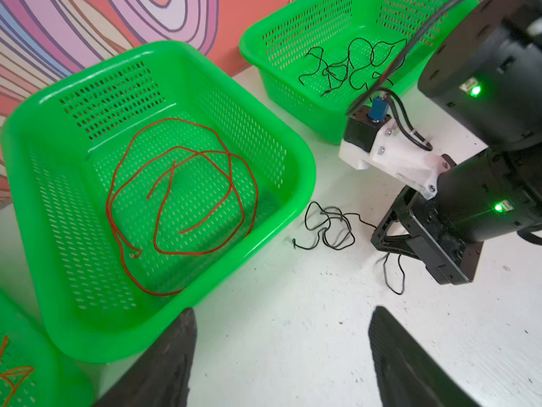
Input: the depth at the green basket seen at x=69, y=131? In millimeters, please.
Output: 371
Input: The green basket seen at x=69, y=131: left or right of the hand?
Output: left
